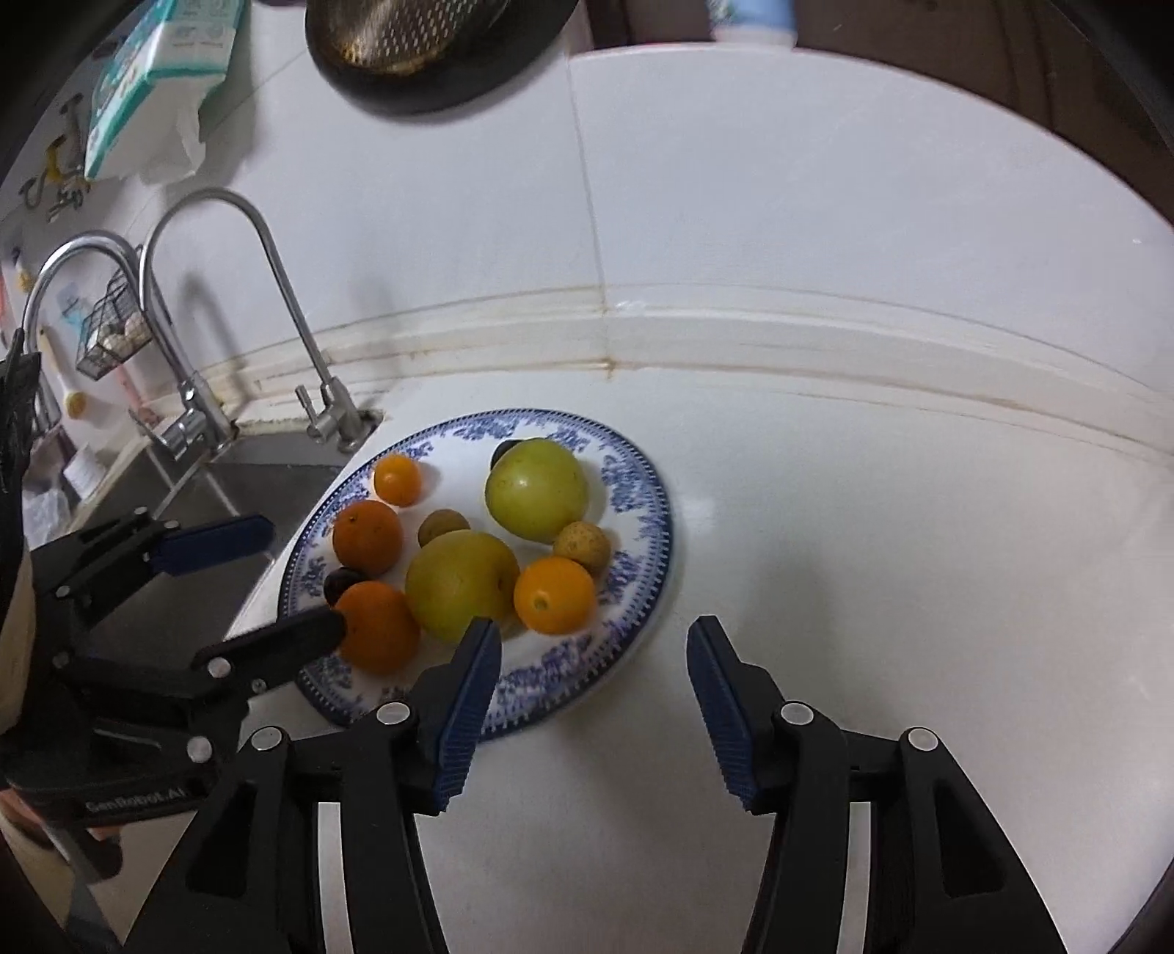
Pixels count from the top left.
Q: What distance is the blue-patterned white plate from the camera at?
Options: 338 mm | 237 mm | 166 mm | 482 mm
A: 166 mm
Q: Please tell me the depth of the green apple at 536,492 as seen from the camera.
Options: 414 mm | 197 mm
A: 197 mm
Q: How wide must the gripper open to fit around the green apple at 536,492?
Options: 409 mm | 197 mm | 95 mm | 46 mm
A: 46 mm
